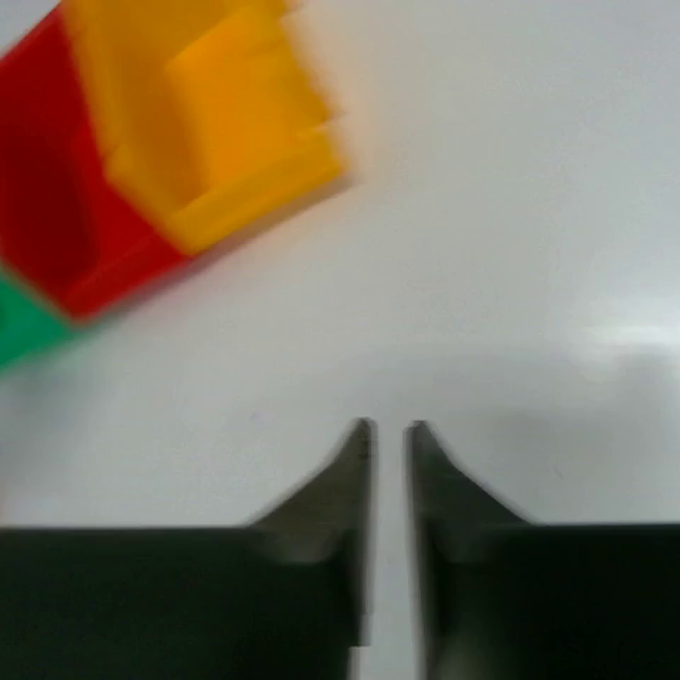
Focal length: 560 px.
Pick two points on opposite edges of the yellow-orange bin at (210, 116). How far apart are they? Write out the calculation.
Physical size ≈ 13.9 cm
Edges: (96, 135), (308, 78)
Size in pixels = sqrt((308 - 96)^2 + (135 - 78)^2) = 220 px
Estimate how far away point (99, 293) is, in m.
0.378
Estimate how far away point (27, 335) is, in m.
0.408
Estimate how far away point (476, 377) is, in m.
0.315
